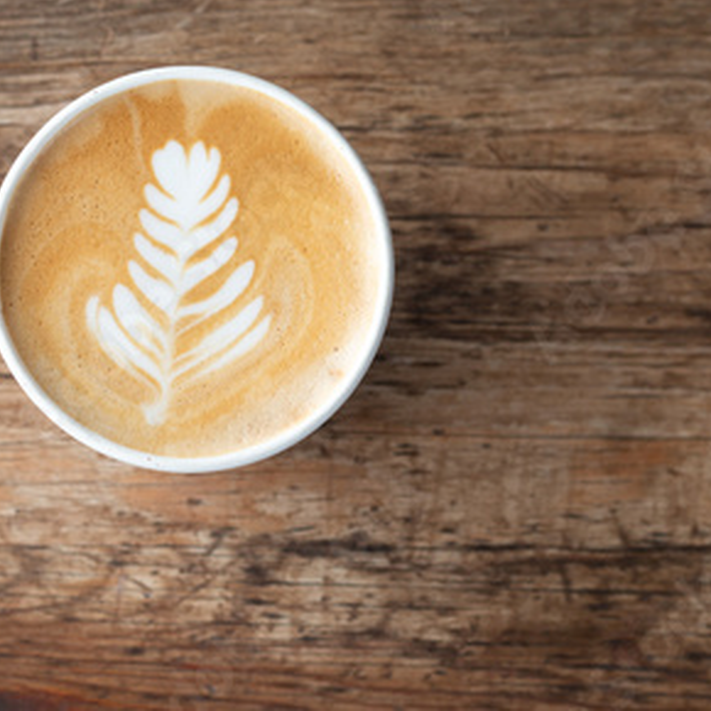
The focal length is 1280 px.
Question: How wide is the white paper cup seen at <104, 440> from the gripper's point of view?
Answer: 8.7 cm

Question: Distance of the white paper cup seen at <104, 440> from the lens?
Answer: 27.4 cm

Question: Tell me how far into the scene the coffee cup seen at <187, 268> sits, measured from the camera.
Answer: 28.2 cm

